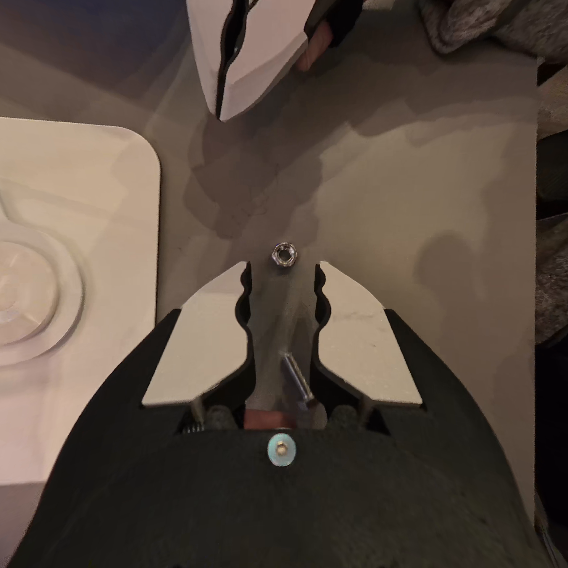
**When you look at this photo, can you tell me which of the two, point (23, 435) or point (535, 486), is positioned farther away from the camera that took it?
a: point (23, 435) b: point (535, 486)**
b

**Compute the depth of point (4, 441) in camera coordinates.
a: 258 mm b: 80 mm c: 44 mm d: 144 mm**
d

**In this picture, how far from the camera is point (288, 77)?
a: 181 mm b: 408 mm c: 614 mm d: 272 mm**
a

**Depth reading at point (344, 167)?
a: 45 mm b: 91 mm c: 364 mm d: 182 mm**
d

